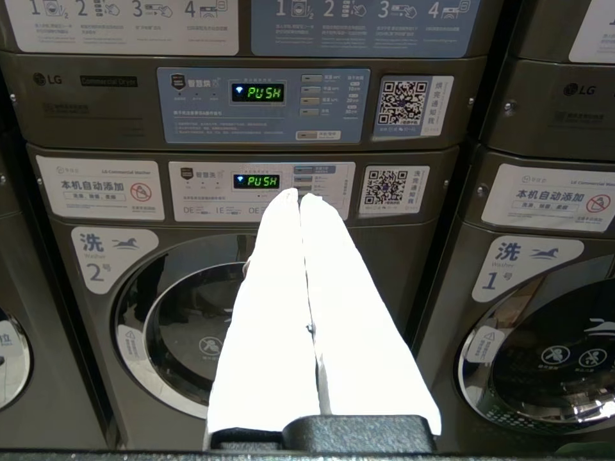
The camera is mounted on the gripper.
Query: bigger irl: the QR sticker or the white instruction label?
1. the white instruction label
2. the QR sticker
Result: 1
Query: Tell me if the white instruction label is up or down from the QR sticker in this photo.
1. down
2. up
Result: 1
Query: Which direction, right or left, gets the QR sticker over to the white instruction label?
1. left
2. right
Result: 2
